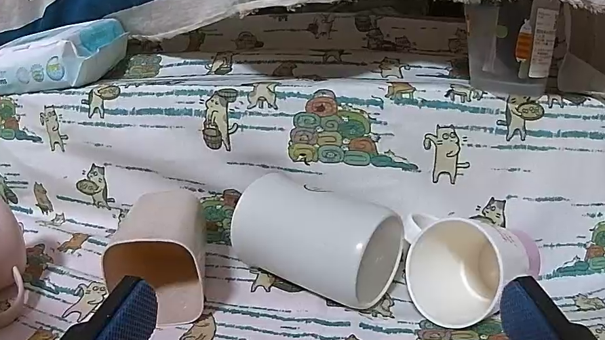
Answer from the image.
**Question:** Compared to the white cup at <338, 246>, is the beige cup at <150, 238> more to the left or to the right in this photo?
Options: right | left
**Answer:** left

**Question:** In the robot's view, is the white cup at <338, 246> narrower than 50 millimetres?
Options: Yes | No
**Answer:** No

